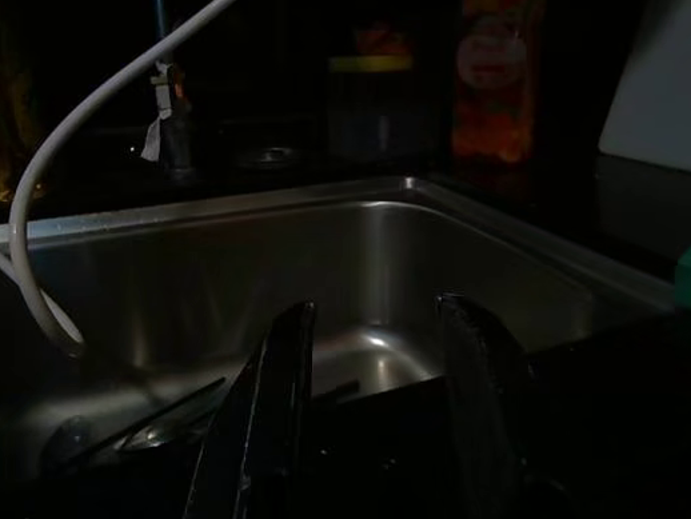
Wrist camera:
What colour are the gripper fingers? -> Black
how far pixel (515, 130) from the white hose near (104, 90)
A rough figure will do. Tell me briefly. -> That's roughly 42 centimetres.
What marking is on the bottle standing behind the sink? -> It has a pale, rounded label on its upper part.
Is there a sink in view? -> Yes, there's a metal sink in front of the gripper.
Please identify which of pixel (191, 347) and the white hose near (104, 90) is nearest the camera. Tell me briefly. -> The white hose near (104, 90) is nearer.
